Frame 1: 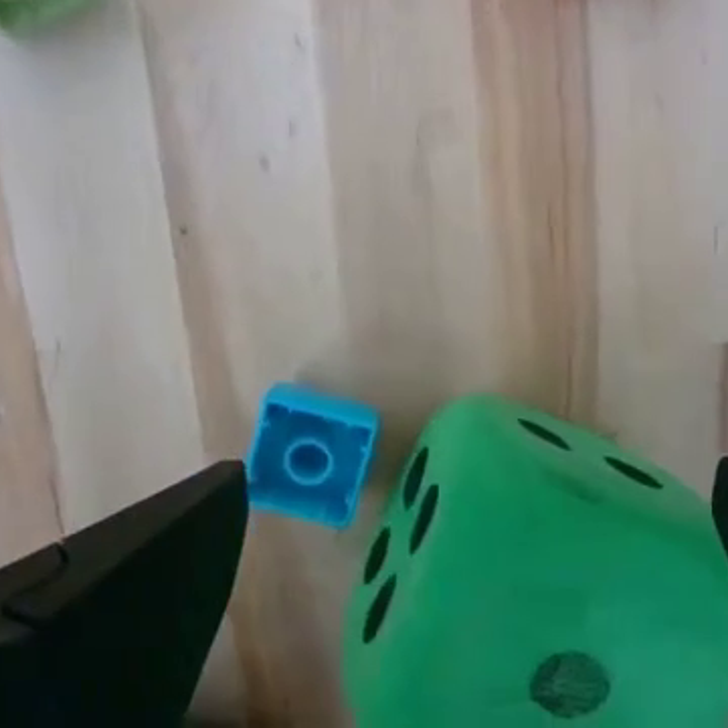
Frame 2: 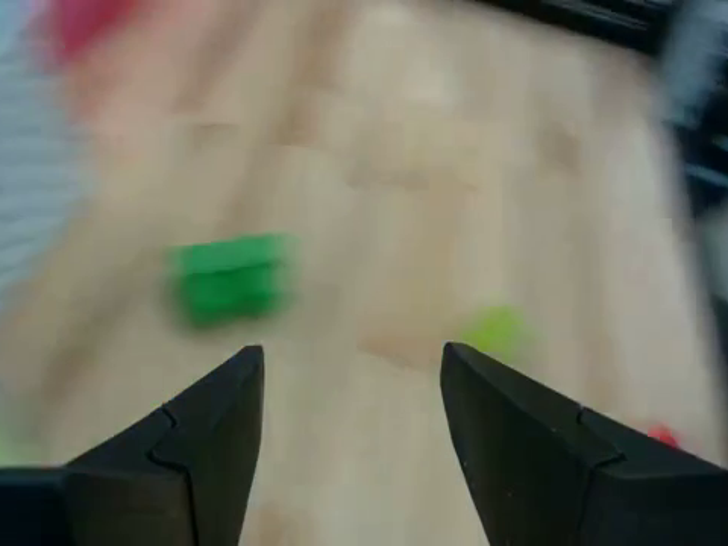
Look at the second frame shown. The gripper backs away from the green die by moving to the right.
